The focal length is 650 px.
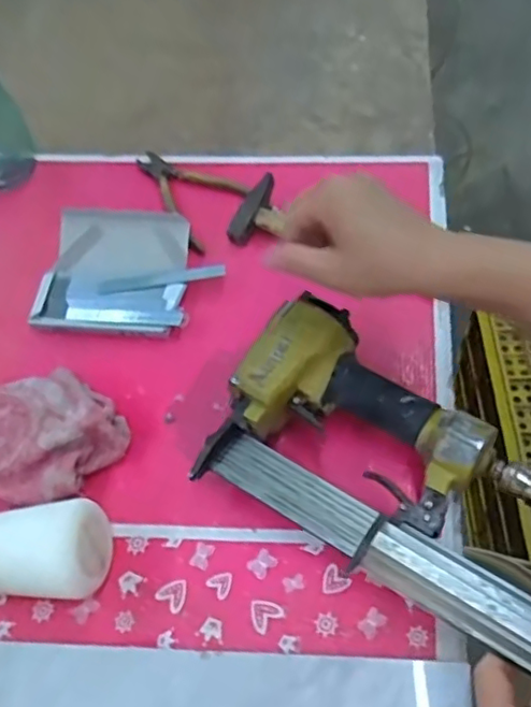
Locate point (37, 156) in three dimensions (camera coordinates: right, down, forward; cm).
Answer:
(-24.1, -20.7, 73.5)

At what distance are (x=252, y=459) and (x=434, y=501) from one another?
13.5 cm

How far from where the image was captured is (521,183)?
1.602 meters

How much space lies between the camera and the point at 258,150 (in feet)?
2.364

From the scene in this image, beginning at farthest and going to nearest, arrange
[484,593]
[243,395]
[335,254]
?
[243,395] > [335,254] > [484,593]

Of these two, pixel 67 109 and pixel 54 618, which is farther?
pixel 67 109

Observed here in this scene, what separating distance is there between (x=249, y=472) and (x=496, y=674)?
20.8 centimetres

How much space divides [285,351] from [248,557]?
0.152 meters

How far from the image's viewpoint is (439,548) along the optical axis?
0.403 metres

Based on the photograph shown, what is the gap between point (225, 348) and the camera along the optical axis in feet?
1.870

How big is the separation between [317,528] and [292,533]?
33 millimetres

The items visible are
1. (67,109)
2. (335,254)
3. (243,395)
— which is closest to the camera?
(335,254)

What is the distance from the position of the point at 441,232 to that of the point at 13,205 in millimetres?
488

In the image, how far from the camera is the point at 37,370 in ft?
1.889

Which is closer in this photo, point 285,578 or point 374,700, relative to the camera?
point 374,700

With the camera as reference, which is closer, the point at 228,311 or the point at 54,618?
the point at 54,618

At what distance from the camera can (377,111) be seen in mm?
751

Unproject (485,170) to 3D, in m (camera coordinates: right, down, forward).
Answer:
(0.546, -0.451, 1.612)

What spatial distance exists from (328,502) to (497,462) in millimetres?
121

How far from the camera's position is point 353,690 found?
385mm

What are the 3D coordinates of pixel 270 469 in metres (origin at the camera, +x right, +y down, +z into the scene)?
(0.004, 0.084, 0.464)

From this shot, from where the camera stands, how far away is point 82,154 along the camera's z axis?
0.746 metres

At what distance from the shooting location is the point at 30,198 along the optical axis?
721 mm
